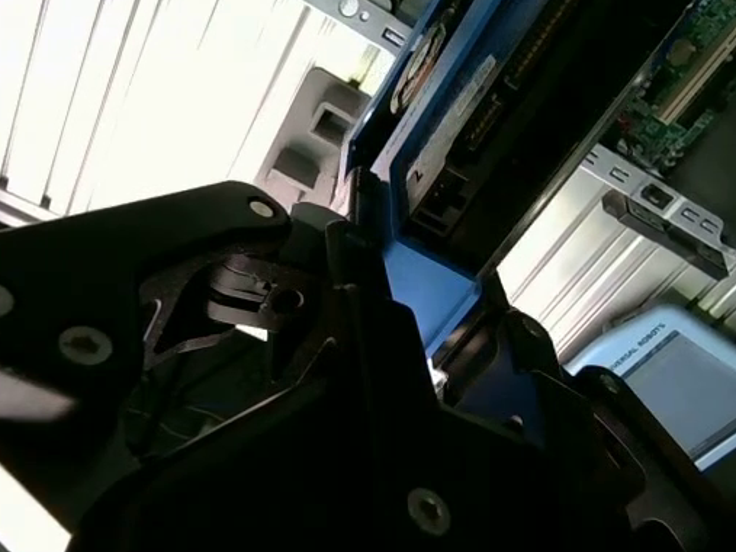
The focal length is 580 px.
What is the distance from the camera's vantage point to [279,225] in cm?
10.8

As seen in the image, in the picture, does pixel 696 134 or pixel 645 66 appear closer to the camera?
pixel 645 66

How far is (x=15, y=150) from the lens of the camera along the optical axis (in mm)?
510

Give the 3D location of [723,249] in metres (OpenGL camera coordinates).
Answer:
(0.217, 0.016, -0.347)

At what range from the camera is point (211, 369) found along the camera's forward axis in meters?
1.613

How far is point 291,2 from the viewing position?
438 mm

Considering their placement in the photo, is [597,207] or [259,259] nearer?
[259,259]

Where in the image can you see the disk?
[482, 114]

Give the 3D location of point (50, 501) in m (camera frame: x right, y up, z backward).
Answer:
(-0.034, -0.024, -0.062)

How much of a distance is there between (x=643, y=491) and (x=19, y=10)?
0.535 meters

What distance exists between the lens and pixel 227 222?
0.329 ft

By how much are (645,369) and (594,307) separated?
8.1 cm

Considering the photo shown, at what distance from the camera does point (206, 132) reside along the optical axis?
0.496 metres

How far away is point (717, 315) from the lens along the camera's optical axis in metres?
0.577

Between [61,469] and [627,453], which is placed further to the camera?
[627,453]

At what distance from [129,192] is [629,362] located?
507 millimetres

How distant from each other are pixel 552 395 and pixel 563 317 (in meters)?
0.512

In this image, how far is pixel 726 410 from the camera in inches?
23.89
